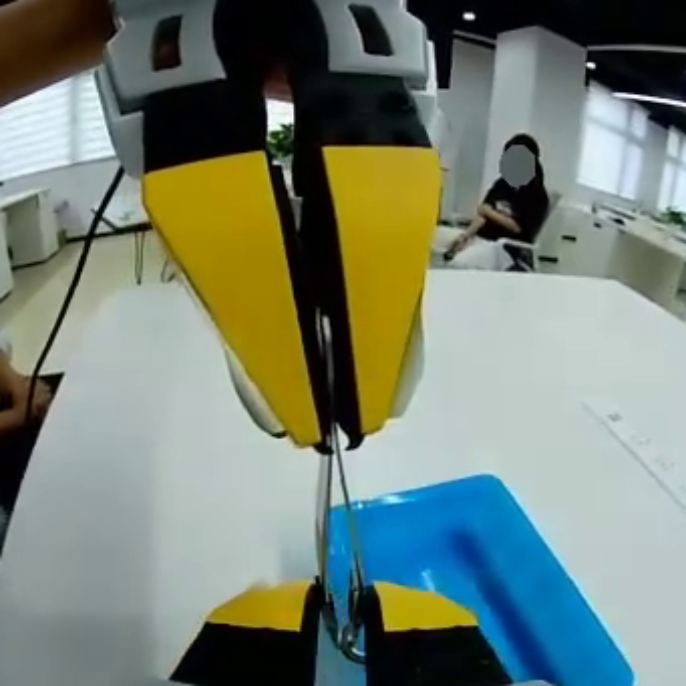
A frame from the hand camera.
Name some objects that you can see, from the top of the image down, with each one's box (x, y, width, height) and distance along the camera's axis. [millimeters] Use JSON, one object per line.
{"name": "gray mesh chair", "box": [497, 191, 64, 83], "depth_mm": 2043}
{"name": "white cabinet", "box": [0, 191, 60, 77], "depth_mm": 2969}
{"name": "white cabinet", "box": [555, 209, 65, 69], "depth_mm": 2747}

